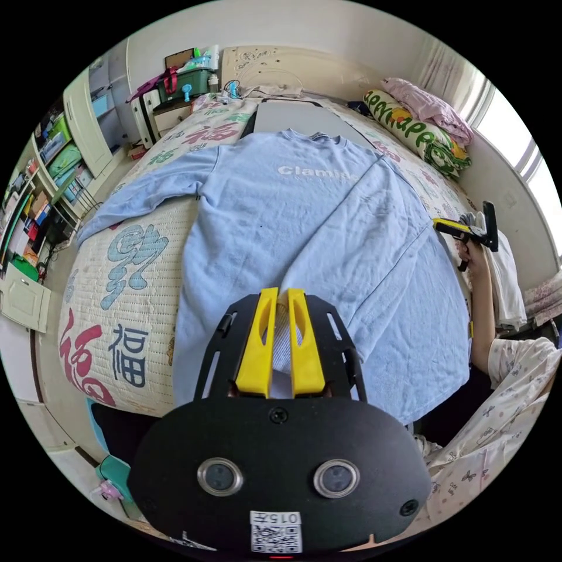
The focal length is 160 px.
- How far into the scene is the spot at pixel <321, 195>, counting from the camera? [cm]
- 36.8 cm
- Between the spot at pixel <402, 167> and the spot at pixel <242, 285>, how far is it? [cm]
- 101.5 cm
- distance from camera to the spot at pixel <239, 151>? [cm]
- 42.6 cm
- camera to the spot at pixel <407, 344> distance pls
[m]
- 0.266 m
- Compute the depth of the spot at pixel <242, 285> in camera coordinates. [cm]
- 27.3 cm
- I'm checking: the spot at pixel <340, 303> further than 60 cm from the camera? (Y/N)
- N
